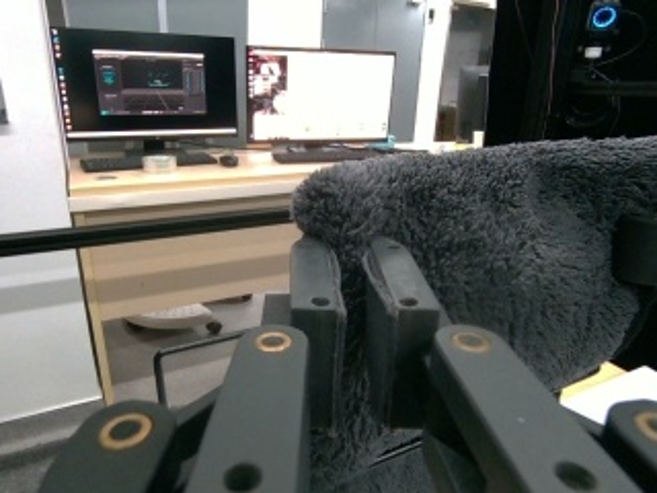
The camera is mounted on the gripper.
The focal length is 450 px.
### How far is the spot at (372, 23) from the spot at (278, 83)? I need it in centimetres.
345 cm.

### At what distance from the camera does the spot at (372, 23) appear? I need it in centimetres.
464 cm.

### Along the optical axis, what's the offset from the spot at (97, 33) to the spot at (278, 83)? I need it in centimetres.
30 cm.

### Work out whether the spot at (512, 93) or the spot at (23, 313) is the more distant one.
The spot at (512, 93).

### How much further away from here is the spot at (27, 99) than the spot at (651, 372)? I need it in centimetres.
33 cm.

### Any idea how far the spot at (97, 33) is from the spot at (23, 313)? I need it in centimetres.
91 cm.

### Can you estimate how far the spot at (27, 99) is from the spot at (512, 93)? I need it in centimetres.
138 cm.

